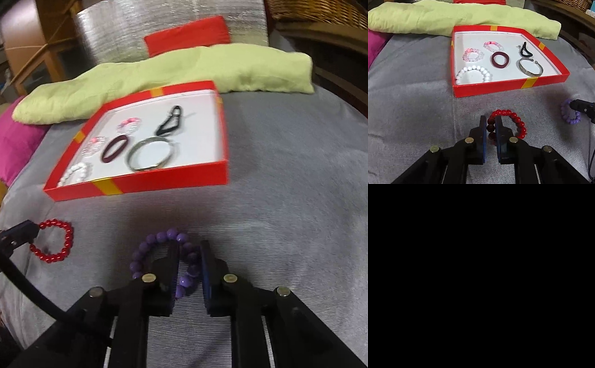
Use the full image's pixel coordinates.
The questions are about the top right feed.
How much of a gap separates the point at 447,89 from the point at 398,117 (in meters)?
0.10

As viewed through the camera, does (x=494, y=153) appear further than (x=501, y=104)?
No

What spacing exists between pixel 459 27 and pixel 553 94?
0.33m

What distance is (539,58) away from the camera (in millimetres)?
273

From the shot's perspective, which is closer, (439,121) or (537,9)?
(439,121)

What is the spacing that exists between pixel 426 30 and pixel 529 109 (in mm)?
363

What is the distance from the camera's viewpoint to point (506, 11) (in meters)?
0.38

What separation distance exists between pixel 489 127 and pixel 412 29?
14.14 inches

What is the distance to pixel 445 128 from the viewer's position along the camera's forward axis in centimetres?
14.6

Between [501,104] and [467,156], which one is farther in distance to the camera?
[501,104]

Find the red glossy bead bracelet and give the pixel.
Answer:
[508, 125]

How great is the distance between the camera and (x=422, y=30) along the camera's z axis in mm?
281

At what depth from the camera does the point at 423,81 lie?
0.658ft

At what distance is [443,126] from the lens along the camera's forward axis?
14.8 centimetres

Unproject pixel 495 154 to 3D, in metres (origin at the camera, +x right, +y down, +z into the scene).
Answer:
(0.017, 0.081, 0.127)

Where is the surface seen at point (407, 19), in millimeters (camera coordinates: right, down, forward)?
(-234, -222, 231)

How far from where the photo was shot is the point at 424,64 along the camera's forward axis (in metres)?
0.23

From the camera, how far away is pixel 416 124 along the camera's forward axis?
0.14m
